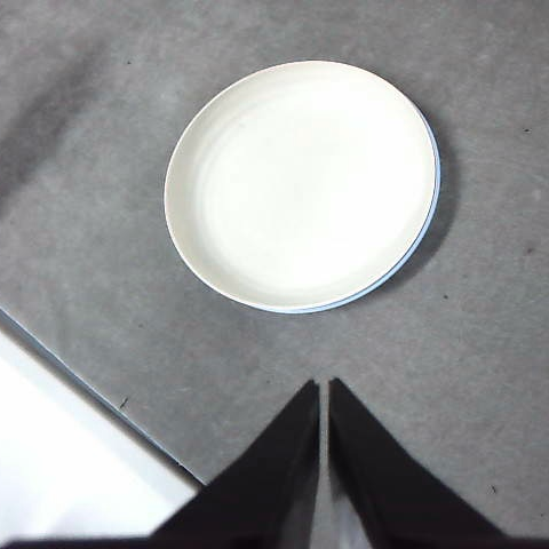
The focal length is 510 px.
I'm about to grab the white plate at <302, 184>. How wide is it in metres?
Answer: 0.212 meters.
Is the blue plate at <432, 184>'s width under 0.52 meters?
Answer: Yes.
